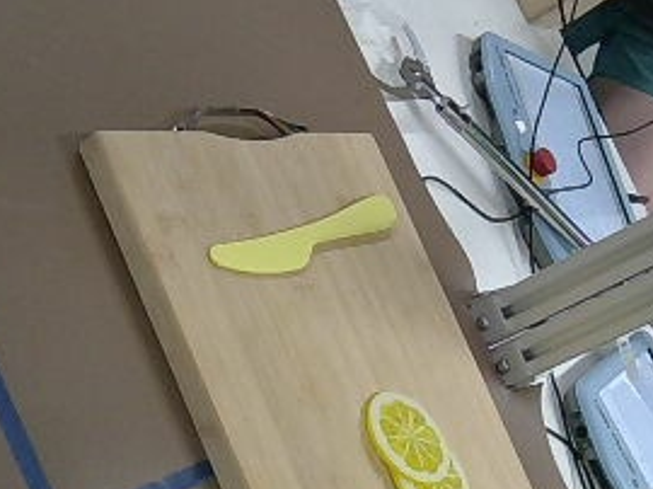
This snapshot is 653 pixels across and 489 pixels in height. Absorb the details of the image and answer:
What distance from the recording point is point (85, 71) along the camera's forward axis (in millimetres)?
600

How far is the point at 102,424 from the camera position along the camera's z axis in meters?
0.500

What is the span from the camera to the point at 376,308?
2.164 feet

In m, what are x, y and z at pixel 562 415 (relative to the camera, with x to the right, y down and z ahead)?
(0.217, 0.157, 1.009)

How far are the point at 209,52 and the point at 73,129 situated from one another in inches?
5.41

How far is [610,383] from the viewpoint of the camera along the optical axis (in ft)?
3.465

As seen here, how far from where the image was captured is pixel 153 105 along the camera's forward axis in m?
0.626

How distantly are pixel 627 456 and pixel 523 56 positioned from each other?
47.0 centimetres

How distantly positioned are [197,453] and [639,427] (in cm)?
65.1

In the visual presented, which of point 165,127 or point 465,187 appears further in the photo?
point 465,187

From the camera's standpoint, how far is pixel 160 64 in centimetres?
64.8

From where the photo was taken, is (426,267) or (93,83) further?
(426,267)

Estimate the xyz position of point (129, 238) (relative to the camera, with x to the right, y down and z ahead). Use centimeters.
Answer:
(-9.4, -0.2, 55.0)

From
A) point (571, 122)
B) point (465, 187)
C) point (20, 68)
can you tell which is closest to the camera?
point (20, 68)

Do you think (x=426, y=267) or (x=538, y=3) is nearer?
(x=426, y=267)

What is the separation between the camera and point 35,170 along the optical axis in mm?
541

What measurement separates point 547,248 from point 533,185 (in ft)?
0.209

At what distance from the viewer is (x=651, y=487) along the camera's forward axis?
1021 mm

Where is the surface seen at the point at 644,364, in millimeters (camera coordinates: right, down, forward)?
(330, 124, 1132)

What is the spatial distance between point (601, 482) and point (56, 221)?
0.648 metres

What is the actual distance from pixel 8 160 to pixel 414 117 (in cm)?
56.4

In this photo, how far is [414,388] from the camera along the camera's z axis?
0.652m

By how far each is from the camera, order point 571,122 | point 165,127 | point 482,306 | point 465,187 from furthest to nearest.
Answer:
point 571,122 > point 465,187 > point 482,306 > point 165,127
